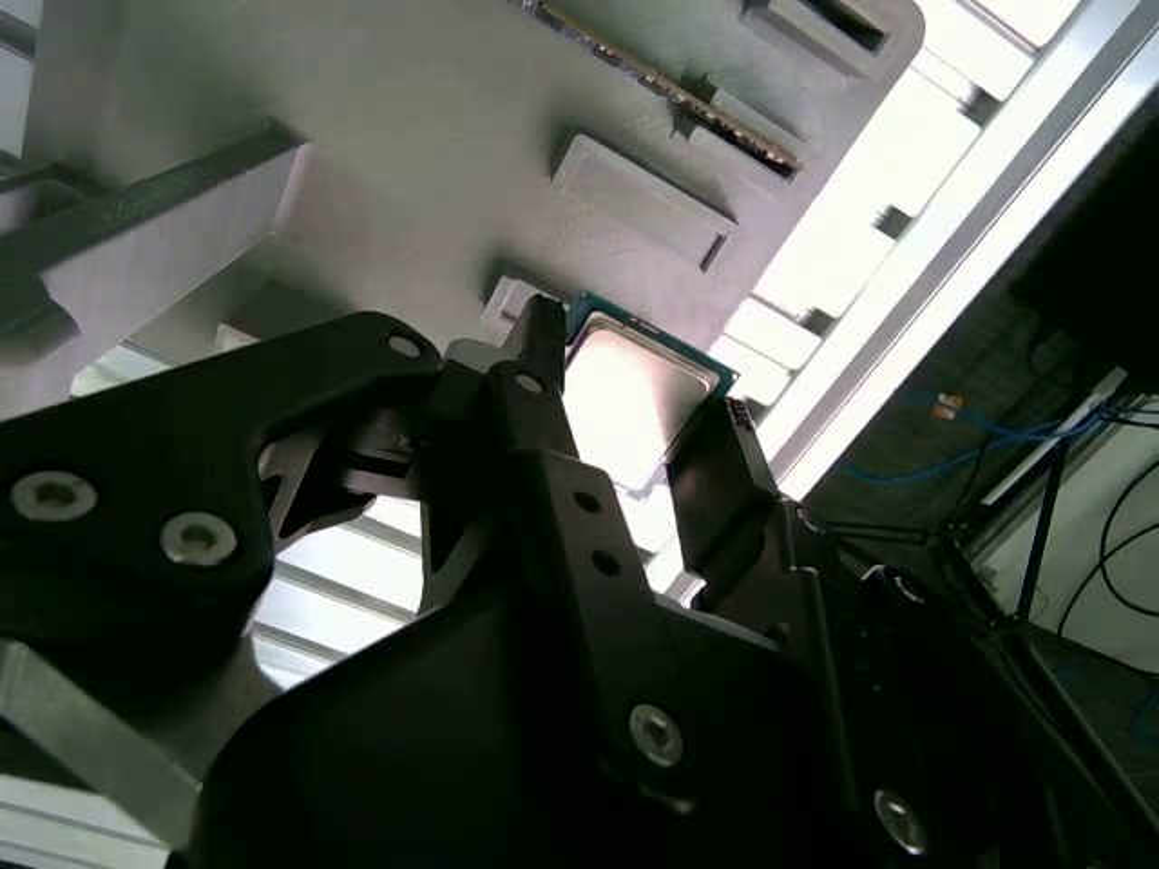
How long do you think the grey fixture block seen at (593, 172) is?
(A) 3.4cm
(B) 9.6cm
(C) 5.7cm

(C)

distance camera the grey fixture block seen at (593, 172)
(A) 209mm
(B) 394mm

(A)

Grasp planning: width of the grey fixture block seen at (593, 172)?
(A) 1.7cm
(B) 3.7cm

(A)

